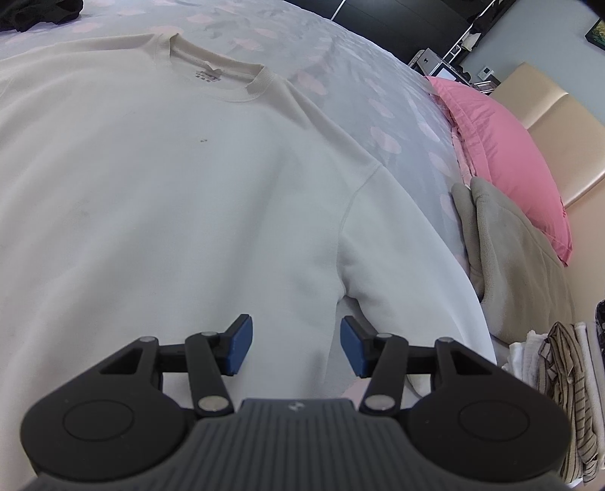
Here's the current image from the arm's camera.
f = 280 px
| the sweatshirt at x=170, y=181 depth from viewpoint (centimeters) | 23 |
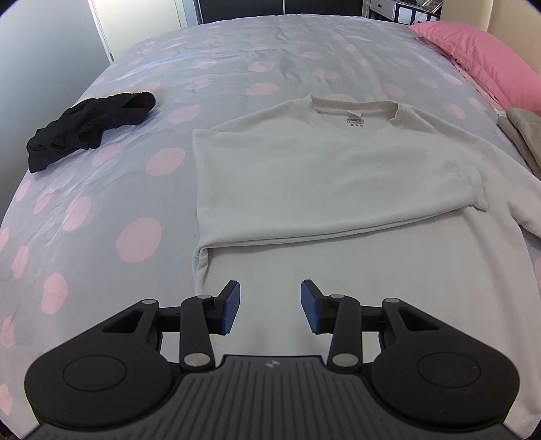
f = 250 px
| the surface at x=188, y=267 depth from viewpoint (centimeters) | 28 |
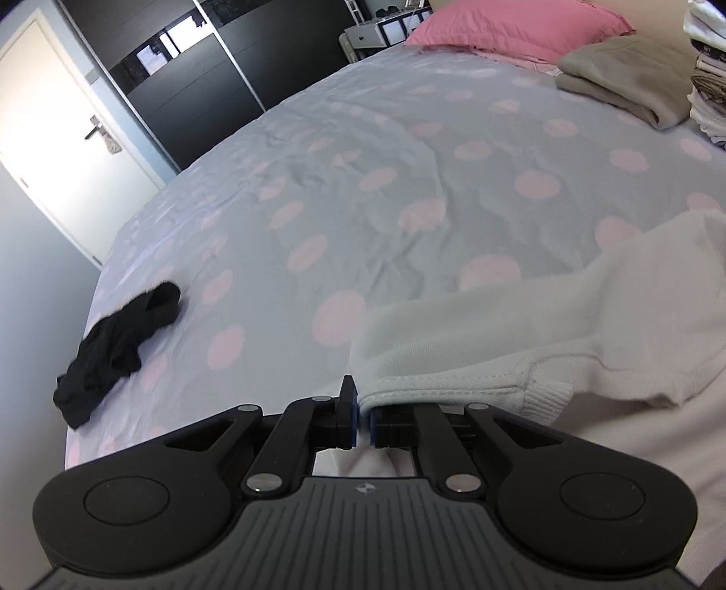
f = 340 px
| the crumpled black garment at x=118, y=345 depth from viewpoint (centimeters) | 45 |
